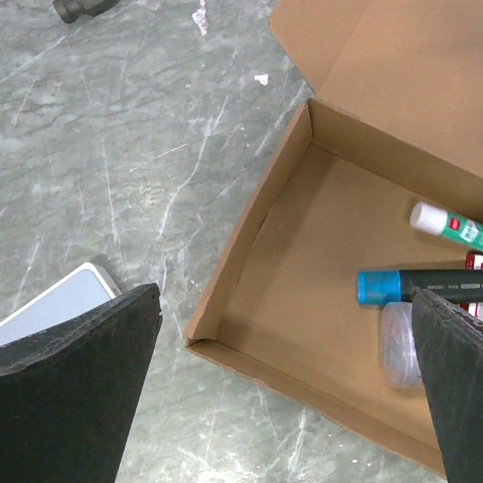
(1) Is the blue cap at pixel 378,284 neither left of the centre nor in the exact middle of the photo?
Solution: yes
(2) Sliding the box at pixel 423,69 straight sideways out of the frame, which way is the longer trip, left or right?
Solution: left
